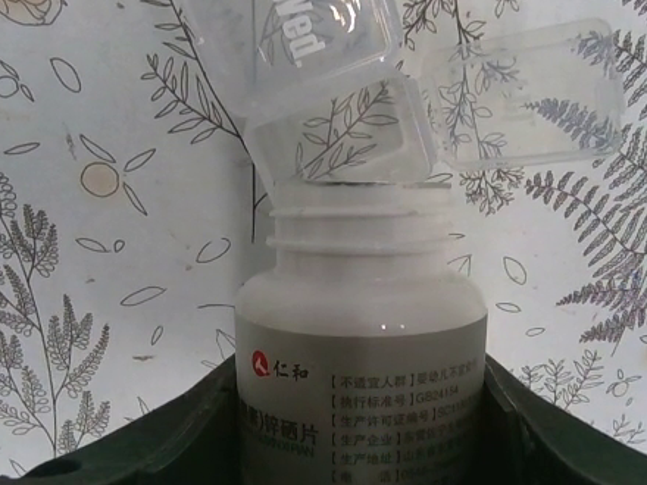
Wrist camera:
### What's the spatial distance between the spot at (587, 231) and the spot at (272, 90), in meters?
0.107 meters

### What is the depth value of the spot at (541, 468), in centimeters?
7.5 centimeters

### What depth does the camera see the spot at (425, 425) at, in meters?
0.097 meters

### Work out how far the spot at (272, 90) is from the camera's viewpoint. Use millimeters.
123 millimeters

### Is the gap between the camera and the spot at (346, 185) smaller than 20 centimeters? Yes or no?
yes

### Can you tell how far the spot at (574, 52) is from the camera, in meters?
0.148 meters

